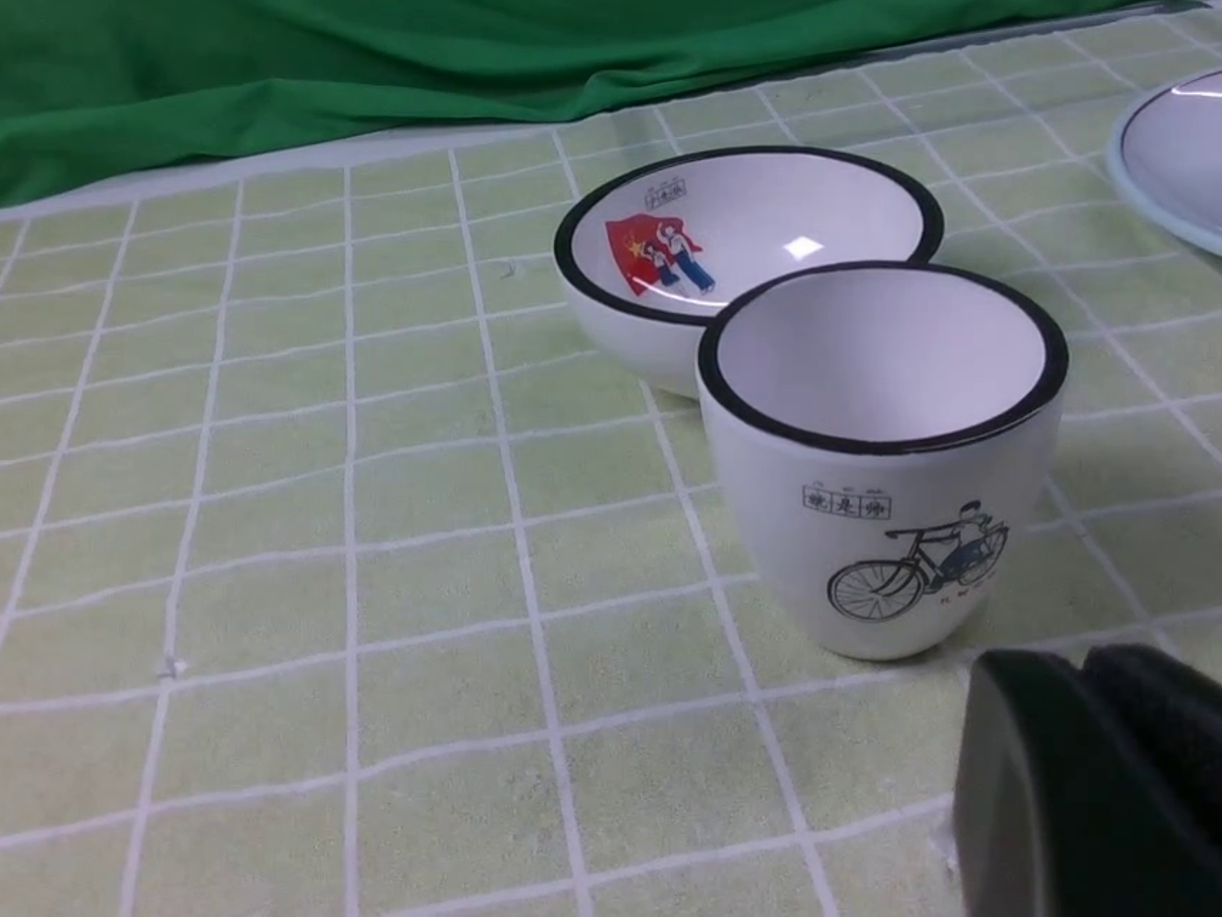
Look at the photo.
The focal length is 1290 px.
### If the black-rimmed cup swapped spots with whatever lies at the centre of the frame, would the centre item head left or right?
Right.

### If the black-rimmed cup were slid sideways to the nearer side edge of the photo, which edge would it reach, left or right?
Right.

